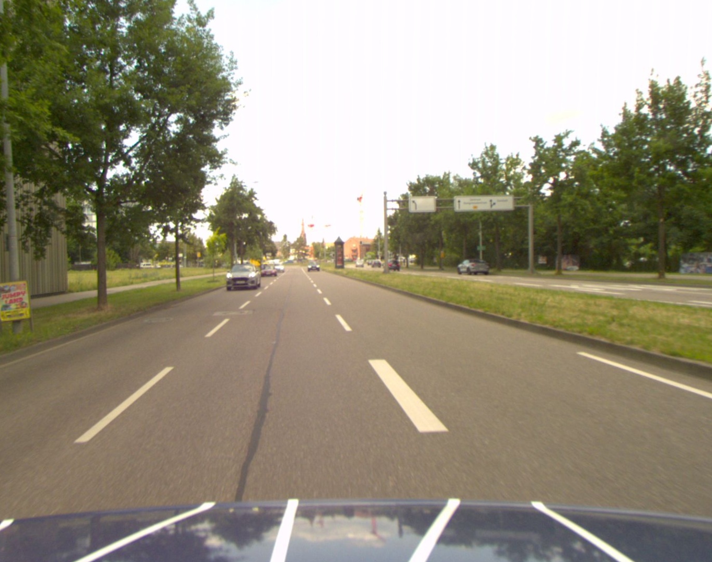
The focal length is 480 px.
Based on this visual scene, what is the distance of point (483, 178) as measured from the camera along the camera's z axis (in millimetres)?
44656

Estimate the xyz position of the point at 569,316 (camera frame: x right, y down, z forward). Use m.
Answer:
(4.04, 0.67, 9.99)

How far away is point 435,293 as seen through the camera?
52.8 feet

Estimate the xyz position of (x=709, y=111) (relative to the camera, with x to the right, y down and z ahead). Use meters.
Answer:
(16.56, -8.17, 25.02)

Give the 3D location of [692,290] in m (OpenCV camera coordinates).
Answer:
(12.40, 0.32, 19.90)

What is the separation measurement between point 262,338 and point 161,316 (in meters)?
6.39

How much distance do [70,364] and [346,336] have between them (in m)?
5.15

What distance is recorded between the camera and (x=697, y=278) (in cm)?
2591

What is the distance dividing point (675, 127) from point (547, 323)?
70.5ft

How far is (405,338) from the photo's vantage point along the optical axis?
30.6 ft

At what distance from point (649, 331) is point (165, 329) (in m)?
10.3

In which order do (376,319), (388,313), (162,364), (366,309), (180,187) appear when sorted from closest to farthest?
(162,364), (376,319), (388,313), (366,309), (180,187)

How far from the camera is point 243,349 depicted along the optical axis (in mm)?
9025

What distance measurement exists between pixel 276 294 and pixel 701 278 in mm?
20773

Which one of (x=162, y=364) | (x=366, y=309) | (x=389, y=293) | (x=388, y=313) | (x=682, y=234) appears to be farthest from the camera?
(x=682, y=234)

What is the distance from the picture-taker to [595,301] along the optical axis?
43.1 feet

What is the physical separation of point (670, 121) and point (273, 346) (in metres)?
26.3

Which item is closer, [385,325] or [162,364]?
[162,364]

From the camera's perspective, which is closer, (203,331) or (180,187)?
(203,331)

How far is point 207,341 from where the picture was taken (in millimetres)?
9873

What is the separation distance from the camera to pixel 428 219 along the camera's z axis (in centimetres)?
6457

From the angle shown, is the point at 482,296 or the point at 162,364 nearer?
the point at 162,364

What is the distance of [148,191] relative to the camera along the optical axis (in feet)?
56.3
